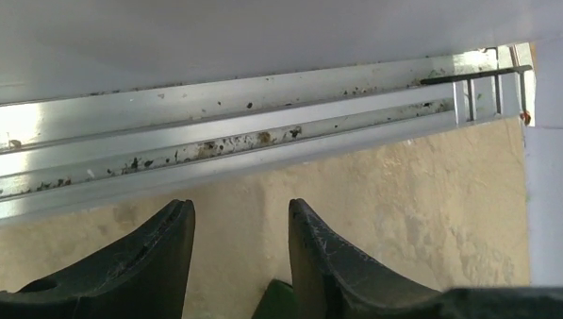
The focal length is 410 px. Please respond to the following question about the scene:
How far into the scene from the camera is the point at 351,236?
8.83 inches

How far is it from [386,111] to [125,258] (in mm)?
205

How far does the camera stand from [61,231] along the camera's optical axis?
0.511ft

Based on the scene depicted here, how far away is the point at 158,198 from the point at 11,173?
0.202 ft

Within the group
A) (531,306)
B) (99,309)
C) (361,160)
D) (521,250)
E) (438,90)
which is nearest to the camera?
(531,306)

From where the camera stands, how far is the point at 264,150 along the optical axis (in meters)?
0.22

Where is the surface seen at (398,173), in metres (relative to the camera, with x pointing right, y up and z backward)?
(0.066, -0.008, -0.236)

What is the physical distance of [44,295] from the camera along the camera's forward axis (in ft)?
0.20

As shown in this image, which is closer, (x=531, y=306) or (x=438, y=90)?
(x=531, y=306)

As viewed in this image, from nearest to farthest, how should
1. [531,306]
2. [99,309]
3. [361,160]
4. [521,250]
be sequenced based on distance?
[531,306] → [99,309] → [361,160] → [521,250]

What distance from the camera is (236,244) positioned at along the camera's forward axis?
192 mm

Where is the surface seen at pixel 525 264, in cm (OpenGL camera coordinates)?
(17.5, -7.5, -30.2)

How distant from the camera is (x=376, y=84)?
271 millimetres

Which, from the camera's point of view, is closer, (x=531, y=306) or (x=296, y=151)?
(x=531, y=306)

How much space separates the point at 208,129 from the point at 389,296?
0.480ft

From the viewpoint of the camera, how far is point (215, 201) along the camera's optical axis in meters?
0.18

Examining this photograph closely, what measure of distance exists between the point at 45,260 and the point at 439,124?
0.782 ft

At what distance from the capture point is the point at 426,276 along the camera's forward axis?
0.25 meters

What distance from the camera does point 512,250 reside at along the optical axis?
0.961 feet

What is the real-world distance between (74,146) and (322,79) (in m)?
0.15

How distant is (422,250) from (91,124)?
0.20 metres

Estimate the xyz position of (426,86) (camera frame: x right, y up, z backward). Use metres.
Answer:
(0.096, 0.049, -0.271)

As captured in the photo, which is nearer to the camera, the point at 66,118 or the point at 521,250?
the point at 66,118
